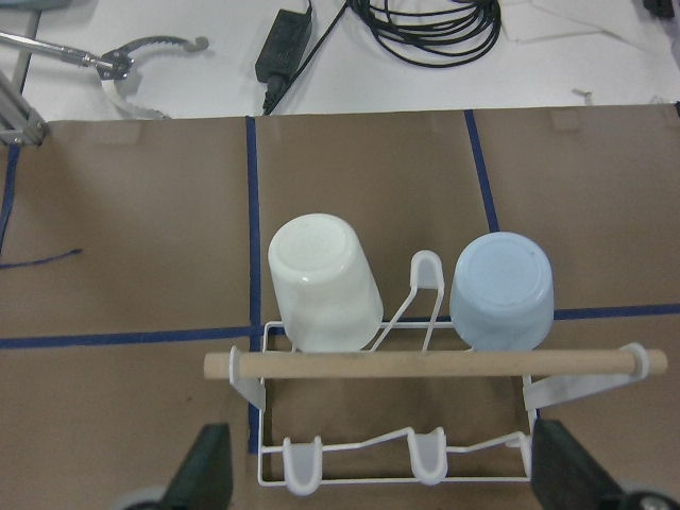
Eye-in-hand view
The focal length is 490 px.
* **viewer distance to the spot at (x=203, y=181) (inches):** 19.5
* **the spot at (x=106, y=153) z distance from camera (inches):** 19.8
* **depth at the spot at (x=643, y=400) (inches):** 16.9
